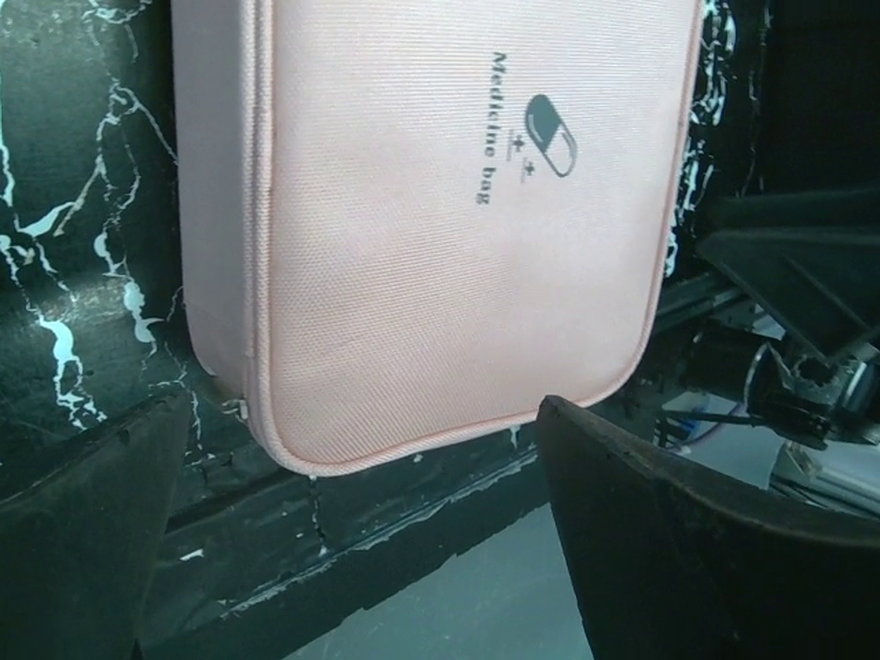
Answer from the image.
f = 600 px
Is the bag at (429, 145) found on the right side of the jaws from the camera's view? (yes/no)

Yes

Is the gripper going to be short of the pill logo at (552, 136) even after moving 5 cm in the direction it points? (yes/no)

Yes

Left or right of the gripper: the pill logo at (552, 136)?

Right

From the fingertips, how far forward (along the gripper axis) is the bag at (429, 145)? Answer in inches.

3.6 in

